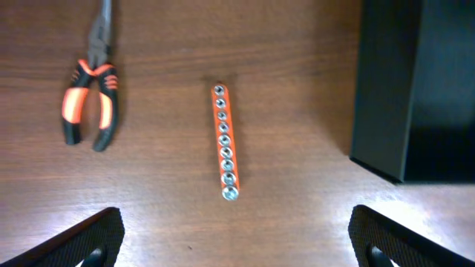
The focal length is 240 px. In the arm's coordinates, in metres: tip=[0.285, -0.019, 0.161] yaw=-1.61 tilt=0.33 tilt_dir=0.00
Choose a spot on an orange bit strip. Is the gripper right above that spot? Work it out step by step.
Orange bit strip: pixel (224, 141)
Going straight down, the gripper lands at: (239, 144)
Error right in the picture ~ -0.015 m
Error up in the picture ~ 0.006 m
Picture right, in the arm's axes = (cos(yaw), sin(yaw)) = (cos(-1.61), sin(-1.61)) = (-0.039, -0.999)
Picture up, in the arm's axes = (-sin(yaw), cos(yaw)) = (0.999, -0.039)
Move = error right * picture right + error up * picture up = -0.015 * (-0.039, -0.999) + 0.006 * (0.999, -0.039) = (0.007, 0.015) m
Goal = tip + move = (0.285, -0.019) + (0.007, 0.015) = (0.292, -0.004) m
Length of the move = sqrt(0.007**2 + 0.015**2) = 0.017 m
Lined up (within 0.02 m)? 0.017 < 0.02, so yes
